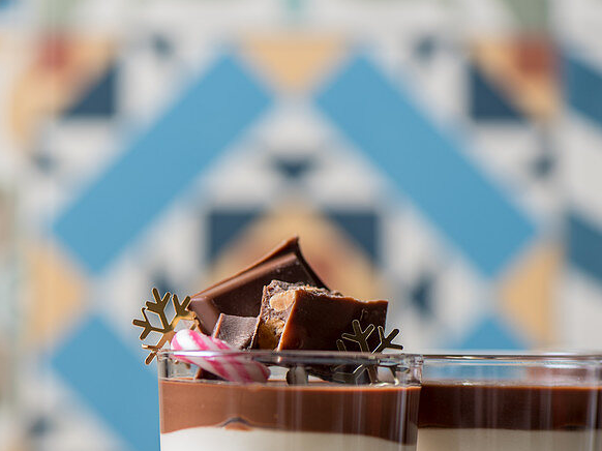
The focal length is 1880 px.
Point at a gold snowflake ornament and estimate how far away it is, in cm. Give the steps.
Pixel: (162, 321)
Opposite edges: (146, 363), (176, 297)
Span in pixels = √((176 - 146)² + (363 - 297)²) = 72 px
Actual span ≈ 1.8 cm
Depth = focal length · actual span / span in pixels = 1880 · 1.8 / 72 = 47.0 cm
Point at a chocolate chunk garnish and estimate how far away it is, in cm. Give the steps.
Pixel: (253, 284)
Opposite edges: (196, 312), (304, 260)
Span in pixels = √((304 - 196)² + (312 - 260)²) = 120 px
Actual span ≈ 3.1 cm
Depth = focal length · actual span / span in pixels = 1880 · 3.1 / 120 = 48.6 cm
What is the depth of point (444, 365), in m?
0.477
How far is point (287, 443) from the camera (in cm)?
44.9
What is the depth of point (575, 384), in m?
0.481
